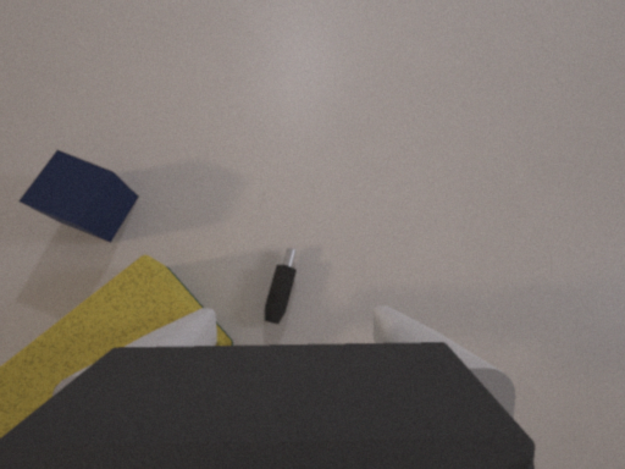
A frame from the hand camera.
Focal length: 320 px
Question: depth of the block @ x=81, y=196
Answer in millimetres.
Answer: Around 150 millimeters

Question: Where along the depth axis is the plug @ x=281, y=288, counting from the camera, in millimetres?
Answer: Around 164 millimeters

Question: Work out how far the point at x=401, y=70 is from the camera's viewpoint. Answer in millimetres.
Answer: Around 229 millimeters

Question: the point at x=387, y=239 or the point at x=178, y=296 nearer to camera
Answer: The point at x=178, y=296

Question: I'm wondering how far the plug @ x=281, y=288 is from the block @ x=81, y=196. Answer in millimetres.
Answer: Around 104 millimeters

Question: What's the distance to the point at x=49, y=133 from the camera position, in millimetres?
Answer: Around 190 millimeters

